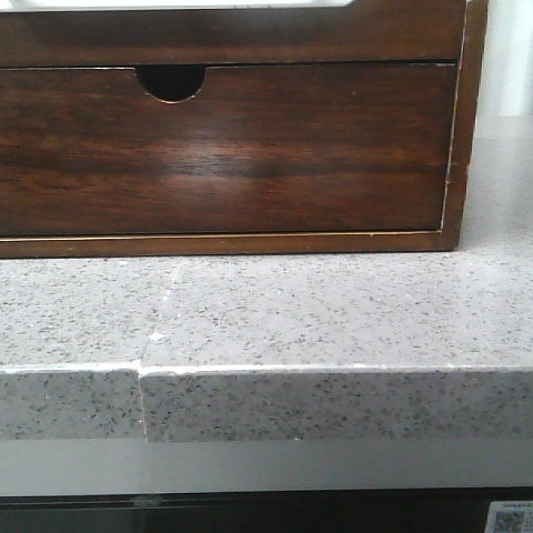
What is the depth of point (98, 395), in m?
0.24
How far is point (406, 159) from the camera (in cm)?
32.5
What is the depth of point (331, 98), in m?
0.31
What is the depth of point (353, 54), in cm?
30.4
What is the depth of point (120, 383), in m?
0.24
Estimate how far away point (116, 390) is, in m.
0.24
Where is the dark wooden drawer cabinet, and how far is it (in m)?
(355, 127), 0.319 m
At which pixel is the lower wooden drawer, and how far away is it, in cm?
(87, 151), 32.2 cm
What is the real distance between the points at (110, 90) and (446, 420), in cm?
25.0
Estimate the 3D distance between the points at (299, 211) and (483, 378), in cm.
15.1
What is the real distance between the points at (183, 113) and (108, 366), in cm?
15.3
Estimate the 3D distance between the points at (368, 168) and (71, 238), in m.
0.19
